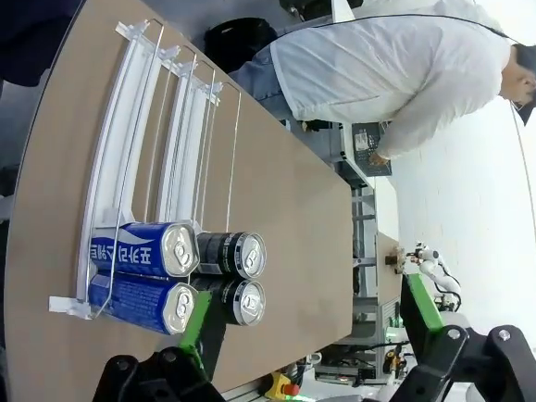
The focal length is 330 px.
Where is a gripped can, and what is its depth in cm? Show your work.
Pixel: (227, 253)
Endpoints: (231, 232), (231, 274)
Size in the image = 274 - 232 = 42 px
Real size: about 4.8 cm
Distance from the camera = focal length * real size / size in the image = 330 * 4.8 / 42 = 37.7 cm
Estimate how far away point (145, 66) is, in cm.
42.3
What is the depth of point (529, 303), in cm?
343.8
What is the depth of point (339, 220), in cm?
118.7
